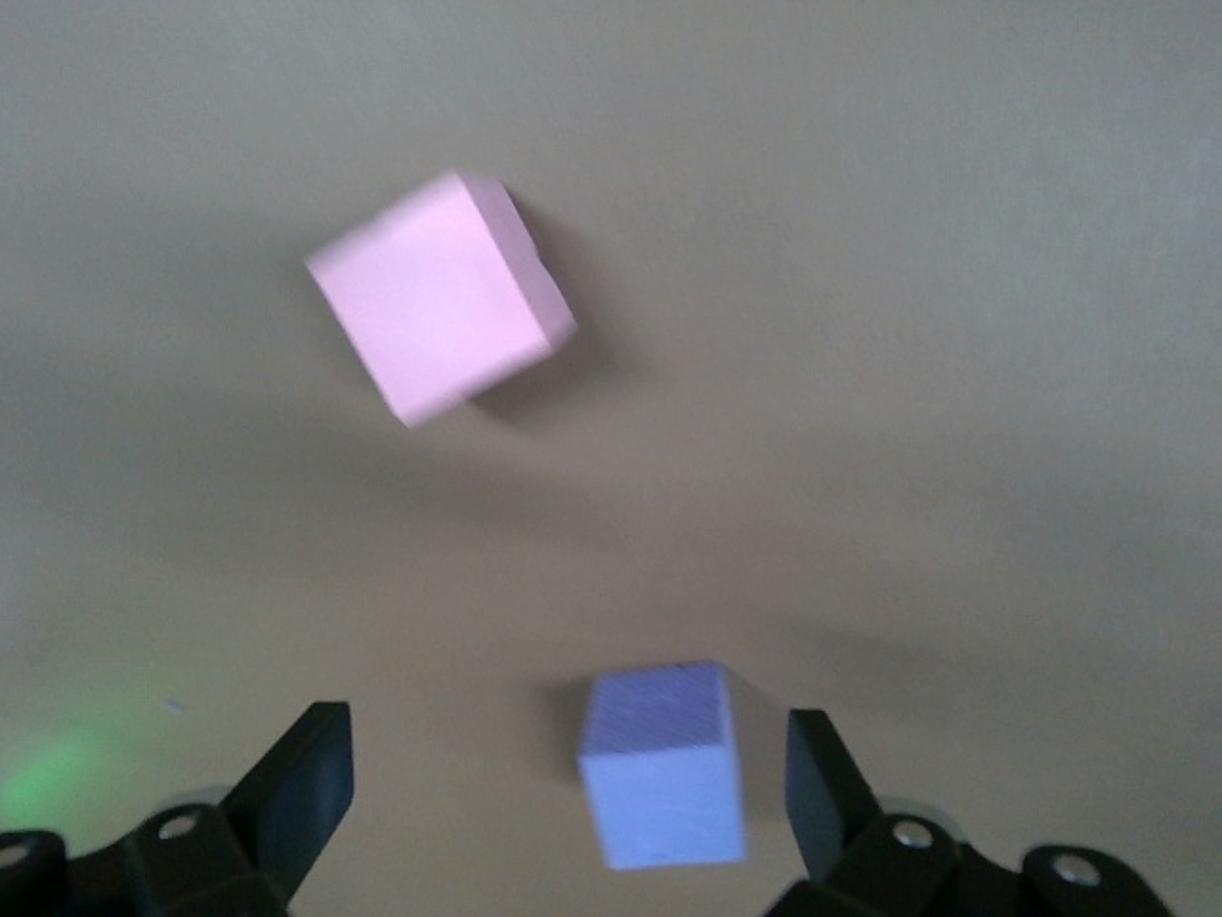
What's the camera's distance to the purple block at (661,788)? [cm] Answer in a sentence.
The distance from the camera to the purple block at (661,788) comes out to 29.1 centimetres.

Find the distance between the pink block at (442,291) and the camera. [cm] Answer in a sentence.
Relative to the camera, the pink block at (442,291) sits at a depth of 24.3 centimetres.

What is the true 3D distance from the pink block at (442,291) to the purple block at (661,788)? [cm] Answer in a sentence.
Measured in 3D, the distance from the pink block at (442,291) to the purple block at (661,788) is 20.5 centimetres.

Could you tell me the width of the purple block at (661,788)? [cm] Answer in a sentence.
The real-world width of the purple block at (661,788) is close to 6.2 centimetres.

